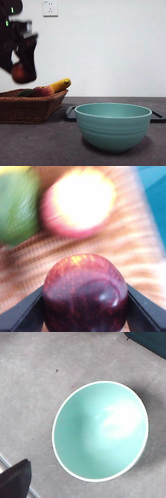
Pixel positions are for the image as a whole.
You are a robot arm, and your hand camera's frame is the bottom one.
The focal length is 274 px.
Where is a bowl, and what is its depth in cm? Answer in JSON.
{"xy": [99, 430], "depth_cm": 37.4}
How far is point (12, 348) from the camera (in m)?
0.481
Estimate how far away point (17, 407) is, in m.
0.435
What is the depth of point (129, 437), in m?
0.359
